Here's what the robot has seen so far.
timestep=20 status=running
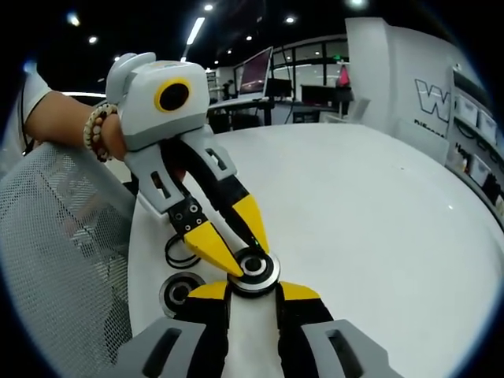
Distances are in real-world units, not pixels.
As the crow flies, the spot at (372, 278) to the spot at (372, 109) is 223.4 cm.
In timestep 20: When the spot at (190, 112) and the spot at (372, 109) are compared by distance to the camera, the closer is the spot at (190, 112).
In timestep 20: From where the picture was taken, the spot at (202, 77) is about 9.7 cm away.
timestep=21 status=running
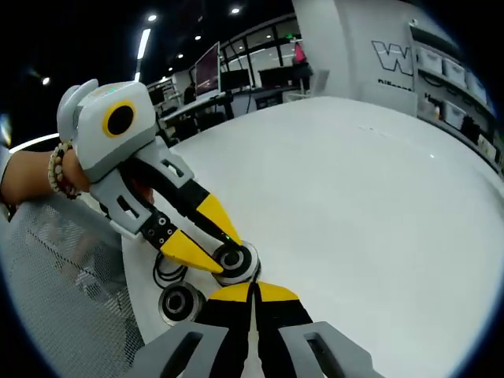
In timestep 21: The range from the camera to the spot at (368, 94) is 78.8 cm.
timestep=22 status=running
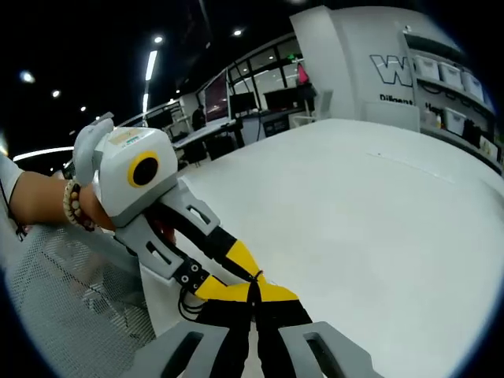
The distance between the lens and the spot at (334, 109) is 174.1 cm.
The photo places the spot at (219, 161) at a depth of 54.9 cm.
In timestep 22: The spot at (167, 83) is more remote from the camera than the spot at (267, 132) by 118.5 cm.
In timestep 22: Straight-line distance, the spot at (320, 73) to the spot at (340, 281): 241.6 cm.
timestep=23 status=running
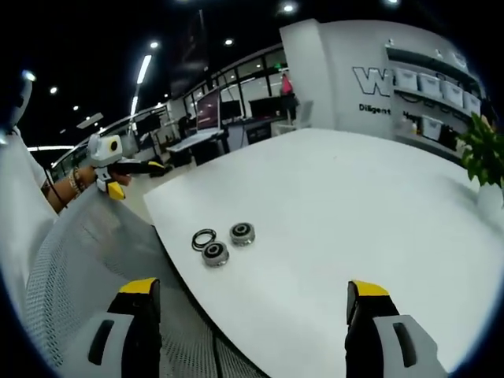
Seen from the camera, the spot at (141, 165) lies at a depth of 31.7 cm.
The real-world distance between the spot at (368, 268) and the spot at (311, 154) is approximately 49.5 cm.
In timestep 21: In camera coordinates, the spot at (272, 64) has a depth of 262.5 cm.
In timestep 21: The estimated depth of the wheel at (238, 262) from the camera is 12.2 cm.
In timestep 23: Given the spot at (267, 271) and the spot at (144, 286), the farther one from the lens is the spot at (267, 271).
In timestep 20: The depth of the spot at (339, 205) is 20.2 cm.
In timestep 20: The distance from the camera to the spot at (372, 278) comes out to 11.5 cm.
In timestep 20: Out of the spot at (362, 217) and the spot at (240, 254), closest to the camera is the spot at (240, 254).
